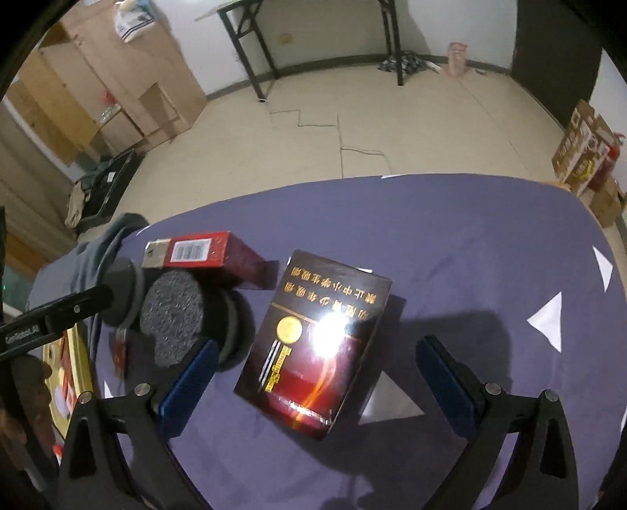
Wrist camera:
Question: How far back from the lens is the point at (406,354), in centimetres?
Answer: It's 19.5 centimetres away.

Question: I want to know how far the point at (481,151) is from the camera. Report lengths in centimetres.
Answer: I'd say 88.9 centimetres.

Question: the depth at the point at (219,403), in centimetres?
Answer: It's about 22.5 centimetres away.

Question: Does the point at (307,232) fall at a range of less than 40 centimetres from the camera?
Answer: yes

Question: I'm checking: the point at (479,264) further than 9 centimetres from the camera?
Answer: yes

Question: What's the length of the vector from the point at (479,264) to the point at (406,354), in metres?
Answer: 0.110 metres or so.

